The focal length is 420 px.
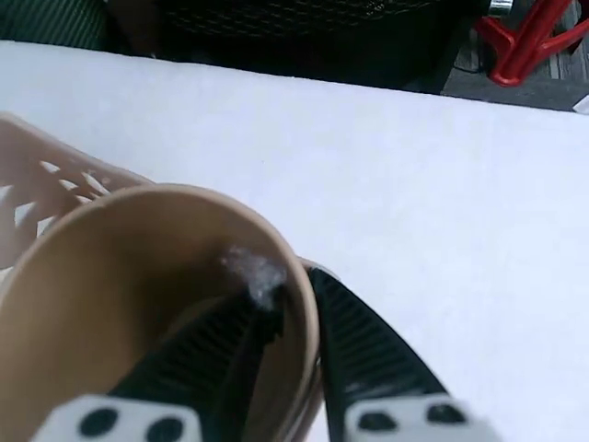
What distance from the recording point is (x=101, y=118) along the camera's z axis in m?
0.22

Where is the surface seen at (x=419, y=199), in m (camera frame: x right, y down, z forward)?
(0.066, -0.008, 0.213)

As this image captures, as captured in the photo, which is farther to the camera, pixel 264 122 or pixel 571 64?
pixel 571 64

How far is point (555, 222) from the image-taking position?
21.0 centimetres

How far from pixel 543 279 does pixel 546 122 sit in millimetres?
79

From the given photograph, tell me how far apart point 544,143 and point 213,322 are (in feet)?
0.64

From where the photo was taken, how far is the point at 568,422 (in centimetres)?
20.4

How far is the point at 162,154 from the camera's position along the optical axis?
22.0 cm

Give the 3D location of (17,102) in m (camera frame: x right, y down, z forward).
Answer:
(-0.147, -0.060, 0.227)

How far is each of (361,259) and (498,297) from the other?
7.0 centimetres

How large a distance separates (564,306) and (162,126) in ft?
0.73

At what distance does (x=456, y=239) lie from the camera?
21.1 centimetres

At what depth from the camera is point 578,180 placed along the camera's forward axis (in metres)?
0.21

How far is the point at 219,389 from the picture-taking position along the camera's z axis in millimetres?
85

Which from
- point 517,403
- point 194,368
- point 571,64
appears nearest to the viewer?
point 194,368

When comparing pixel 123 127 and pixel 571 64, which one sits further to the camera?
pixel 571 64

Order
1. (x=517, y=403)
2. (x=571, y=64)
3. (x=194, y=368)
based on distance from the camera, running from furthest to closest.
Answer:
1. (x=571, y=64)
2. (x=517, y=403)
3. (x=194, y=368)

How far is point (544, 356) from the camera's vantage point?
0.21m

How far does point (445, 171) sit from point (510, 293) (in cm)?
6.8

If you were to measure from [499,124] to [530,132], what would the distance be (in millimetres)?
16

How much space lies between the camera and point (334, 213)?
0.703 feet

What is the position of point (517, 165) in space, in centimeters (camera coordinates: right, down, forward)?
(11.5, -2.5, 21.2)

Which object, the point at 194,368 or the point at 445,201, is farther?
the point at 445,201
